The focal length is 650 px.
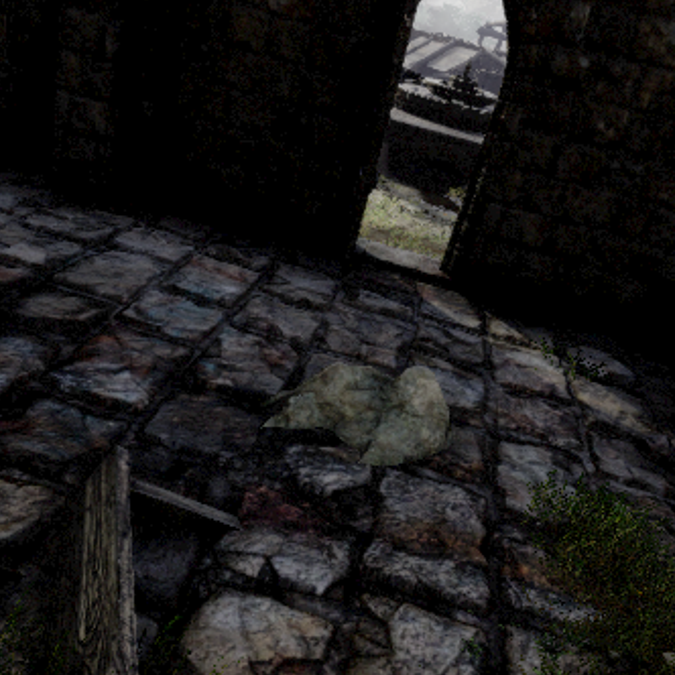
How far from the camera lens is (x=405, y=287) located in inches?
356

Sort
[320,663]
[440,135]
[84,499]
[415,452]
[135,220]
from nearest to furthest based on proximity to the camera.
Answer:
[320,663] → [84,499] → [415,452] → [135,220] → [440,135]

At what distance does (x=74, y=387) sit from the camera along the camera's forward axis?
17.0 ft

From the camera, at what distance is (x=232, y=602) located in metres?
3.69

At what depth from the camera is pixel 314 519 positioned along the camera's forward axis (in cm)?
449

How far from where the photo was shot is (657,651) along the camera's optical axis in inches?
156

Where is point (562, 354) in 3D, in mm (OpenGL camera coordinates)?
(2767, -270, -8200)

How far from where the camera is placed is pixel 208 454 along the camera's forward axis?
4842 mm

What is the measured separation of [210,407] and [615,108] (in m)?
6.18

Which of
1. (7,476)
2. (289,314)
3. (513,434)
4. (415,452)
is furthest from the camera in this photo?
(289,314)

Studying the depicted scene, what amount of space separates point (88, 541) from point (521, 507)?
3.34 metres

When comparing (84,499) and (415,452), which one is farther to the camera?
(415,452)

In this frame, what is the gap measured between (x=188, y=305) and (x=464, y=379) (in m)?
3.03

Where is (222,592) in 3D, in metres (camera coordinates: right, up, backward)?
(-0.70, -1.55, -3.74)

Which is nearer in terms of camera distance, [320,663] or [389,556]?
[320,663]

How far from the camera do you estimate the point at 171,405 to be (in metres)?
5.27

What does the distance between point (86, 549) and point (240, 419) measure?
204cm

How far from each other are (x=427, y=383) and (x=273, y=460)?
165 centimetres

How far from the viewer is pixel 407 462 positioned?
5334mm

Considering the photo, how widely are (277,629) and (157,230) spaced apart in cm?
620

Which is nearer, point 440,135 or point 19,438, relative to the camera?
point 19,438

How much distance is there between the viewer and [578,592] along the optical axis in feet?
14.6

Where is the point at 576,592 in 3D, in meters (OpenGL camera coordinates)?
(1.64, -1.77, -4.36)
